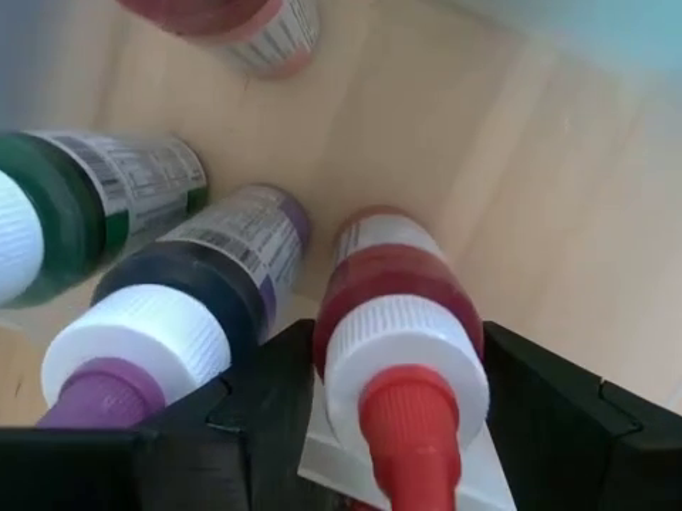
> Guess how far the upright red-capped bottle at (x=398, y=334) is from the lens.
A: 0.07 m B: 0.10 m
A
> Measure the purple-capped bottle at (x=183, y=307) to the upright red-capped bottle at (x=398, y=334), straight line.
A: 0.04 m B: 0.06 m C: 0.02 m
A
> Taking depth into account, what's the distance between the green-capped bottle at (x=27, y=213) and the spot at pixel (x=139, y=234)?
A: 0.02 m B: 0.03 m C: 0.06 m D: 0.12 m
B
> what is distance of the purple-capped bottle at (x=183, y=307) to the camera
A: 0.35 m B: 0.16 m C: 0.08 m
C
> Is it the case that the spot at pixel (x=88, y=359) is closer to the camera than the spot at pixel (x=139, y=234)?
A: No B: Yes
B
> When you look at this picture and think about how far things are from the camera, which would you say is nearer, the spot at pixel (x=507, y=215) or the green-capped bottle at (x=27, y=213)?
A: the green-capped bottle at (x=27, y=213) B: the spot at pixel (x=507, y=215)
A
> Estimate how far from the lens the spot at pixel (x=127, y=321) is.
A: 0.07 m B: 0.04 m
A
